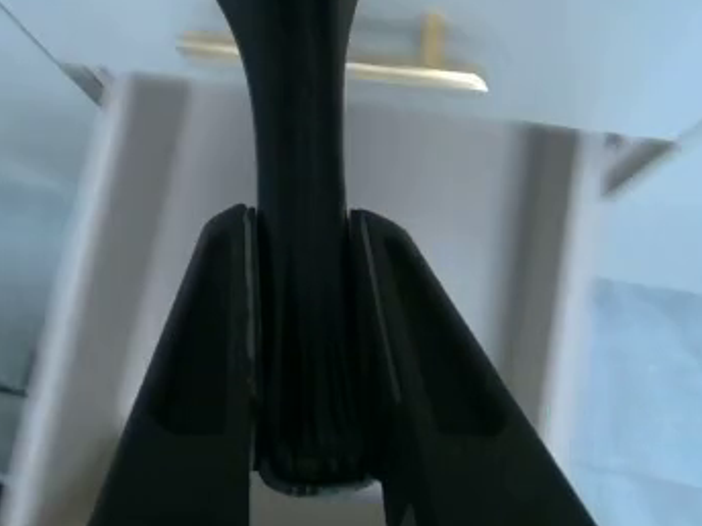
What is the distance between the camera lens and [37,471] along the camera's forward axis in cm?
43.4

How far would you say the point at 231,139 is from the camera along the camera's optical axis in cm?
59.9

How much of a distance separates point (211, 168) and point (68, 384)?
239 mm

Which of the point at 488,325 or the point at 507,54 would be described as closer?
the point at 507,54

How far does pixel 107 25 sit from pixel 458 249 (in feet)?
1.211

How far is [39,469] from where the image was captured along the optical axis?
0.436 m

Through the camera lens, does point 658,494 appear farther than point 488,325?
Yes

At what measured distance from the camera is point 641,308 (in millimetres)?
941

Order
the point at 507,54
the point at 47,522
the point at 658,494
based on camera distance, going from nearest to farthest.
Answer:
the point at 507,54, the point at 47,522, the point at 658,494

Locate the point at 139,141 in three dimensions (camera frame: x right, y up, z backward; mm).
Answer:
(-165, 95, -501)

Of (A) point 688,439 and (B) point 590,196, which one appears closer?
(B) point 590,196

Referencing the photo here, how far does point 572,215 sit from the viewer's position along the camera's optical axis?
472 millimetres

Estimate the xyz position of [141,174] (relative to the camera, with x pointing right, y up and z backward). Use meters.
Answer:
(-0.169, 0.072, -0.520)

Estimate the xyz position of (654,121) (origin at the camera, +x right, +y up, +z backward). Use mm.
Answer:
(148, 71, -352)

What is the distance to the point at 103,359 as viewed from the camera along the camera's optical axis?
0.510 m

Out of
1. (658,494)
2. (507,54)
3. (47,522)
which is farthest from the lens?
(658,494)

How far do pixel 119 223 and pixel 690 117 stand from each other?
0.374m

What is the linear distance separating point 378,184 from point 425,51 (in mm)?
313

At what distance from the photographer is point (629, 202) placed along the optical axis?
1.590 feet

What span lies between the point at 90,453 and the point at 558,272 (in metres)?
0.382

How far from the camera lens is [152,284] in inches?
23.13

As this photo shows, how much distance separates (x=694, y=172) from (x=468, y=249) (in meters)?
0.221

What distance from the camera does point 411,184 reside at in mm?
618
